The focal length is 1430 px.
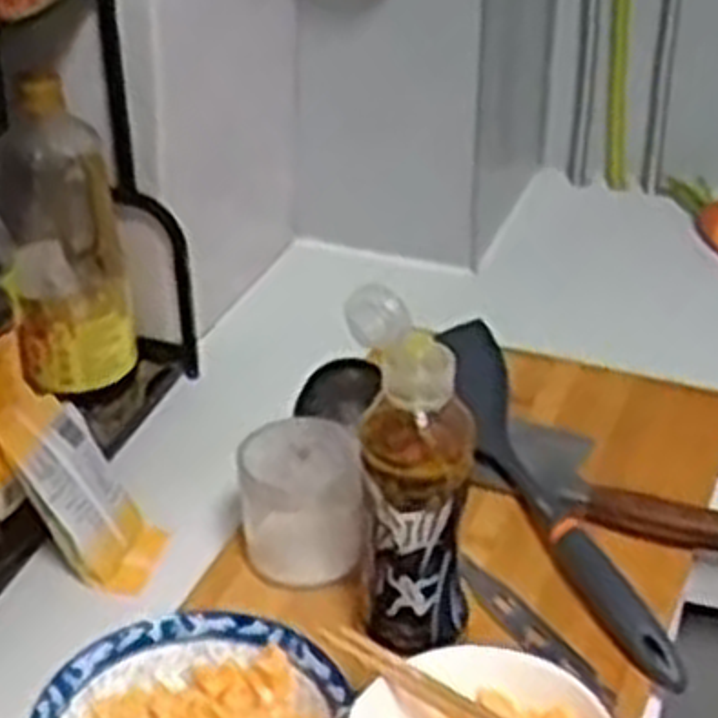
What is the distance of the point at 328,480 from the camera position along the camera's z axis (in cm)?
91.1

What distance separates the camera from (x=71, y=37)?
1.053 meters

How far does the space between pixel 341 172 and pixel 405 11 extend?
0.167 m

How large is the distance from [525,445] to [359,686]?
26.9cm

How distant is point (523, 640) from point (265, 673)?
6.80 inches

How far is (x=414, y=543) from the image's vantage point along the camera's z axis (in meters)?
0.834

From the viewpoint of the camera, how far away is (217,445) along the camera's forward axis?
4.559ft

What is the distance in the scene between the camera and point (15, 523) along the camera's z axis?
38.26 inches

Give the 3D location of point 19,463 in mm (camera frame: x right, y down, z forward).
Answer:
(-222, 69, 944)

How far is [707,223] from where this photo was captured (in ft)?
4.520

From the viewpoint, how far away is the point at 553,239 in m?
1.494

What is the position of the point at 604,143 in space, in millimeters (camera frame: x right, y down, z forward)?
(253, -222, 1467)

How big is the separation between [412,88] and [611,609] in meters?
0.532

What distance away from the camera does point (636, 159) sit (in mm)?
1480

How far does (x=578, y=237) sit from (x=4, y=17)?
0.714 m

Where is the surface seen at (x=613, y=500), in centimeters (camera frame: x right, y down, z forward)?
(17.9, 9.9, 99.3)

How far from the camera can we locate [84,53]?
41.78 inches
